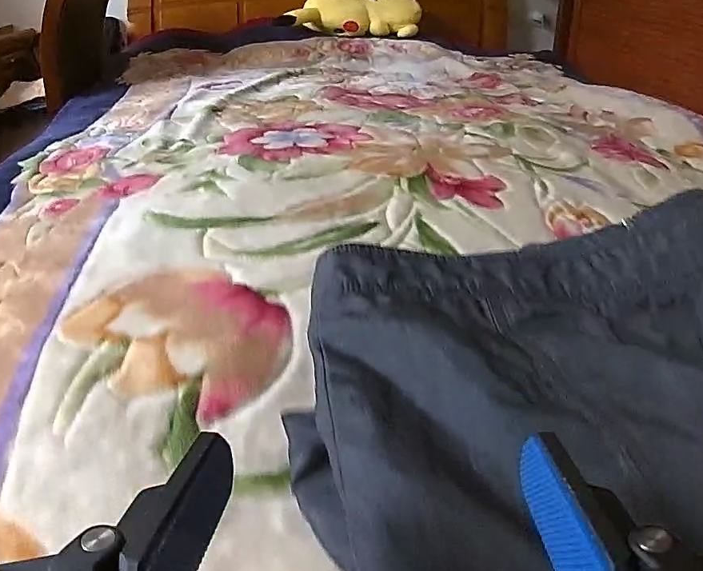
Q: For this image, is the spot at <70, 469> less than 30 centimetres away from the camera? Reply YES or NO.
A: YES.
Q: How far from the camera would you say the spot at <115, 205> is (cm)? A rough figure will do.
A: About 46 centimetres.
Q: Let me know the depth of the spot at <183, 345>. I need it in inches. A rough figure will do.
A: About 11 inches.
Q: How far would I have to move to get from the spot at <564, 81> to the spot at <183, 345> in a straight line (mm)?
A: About 1246 millimetres.
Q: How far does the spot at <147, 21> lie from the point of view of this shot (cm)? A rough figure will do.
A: About 145 centimetres.
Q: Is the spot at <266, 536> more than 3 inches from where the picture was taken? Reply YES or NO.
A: YES.
